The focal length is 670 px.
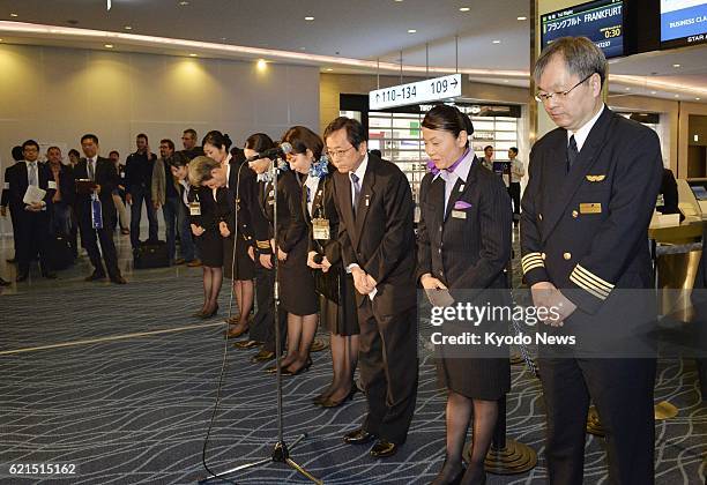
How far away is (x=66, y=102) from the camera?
13.1 m

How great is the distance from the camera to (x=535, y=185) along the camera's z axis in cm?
225

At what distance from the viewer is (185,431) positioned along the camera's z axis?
350 cm

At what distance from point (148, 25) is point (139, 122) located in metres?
3.54

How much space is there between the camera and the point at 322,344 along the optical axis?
17.1ft

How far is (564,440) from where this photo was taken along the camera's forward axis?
215cm

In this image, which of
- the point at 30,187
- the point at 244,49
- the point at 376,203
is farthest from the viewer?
the point at 244,49

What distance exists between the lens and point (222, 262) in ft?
19.2

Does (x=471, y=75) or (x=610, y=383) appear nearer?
(x=610, y=383)

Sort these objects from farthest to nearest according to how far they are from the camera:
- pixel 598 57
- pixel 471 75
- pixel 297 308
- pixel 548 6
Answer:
pixel 471 75
pixel 548 6
pixel 297 308
pixel 598 57

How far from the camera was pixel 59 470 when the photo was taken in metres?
3.06

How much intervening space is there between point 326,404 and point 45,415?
161 cm

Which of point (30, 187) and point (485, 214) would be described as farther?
point (30, 187)

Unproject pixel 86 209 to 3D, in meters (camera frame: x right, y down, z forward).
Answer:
(-3.35, -0.41, 8.35)

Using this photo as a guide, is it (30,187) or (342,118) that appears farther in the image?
(30,187)

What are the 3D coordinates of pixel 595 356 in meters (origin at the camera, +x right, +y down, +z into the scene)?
(0.73, 0.34, 2.01)

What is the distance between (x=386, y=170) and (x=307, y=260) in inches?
44.3

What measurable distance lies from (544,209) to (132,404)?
285cm

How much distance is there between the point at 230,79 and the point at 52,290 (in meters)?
8.01

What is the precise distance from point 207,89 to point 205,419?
1179 cm

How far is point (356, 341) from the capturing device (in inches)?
146

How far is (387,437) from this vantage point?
3.11 m

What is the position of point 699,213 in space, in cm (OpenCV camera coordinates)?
(277, -24, 534)
